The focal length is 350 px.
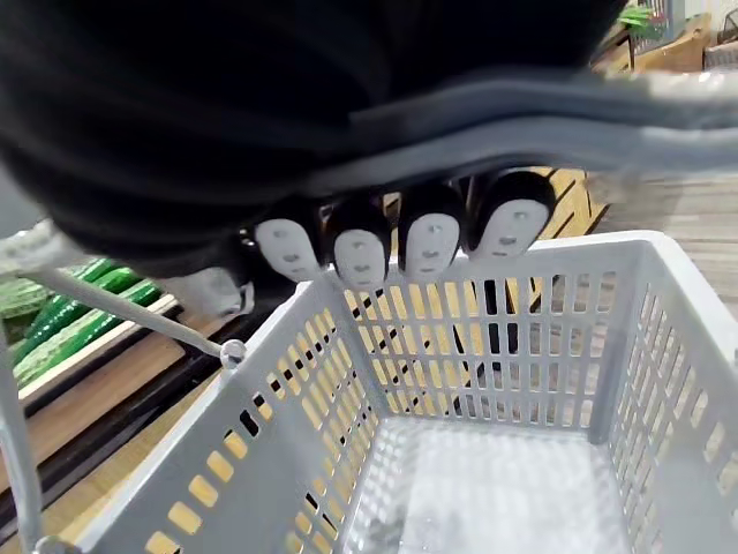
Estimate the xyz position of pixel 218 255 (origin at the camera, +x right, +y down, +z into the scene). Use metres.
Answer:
(-0.033, -0.008, 0.080)

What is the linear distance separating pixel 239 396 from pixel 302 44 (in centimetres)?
20.6

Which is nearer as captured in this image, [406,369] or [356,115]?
[356,115]

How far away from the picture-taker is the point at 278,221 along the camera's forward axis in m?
0.075

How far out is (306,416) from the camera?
26.7 cm

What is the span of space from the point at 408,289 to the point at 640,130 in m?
0.238

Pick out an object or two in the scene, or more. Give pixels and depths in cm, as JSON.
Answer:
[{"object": "grey handle", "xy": [552, 128], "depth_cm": 6.2}, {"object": "slotted basket walls", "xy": [484, 336], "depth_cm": 29.2}]

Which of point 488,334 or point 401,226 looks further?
point 488,334

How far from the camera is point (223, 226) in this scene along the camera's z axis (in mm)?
70

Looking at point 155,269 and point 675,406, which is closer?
point 155,269

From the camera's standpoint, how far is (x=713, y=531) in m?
0.123

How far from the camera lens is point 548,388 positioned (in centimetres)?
29.9

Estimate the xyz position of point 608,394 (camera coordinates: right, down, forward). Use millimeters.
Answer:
(196, 82, 275)

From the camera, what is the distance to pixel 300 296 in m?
0.276

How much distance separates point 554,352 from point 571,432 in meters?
0.086

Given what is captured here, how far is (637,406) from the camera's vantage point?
0.749ft

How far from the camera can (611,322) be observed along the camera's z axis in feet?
0.804

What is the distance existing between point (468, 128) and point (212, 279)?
0.065 metres
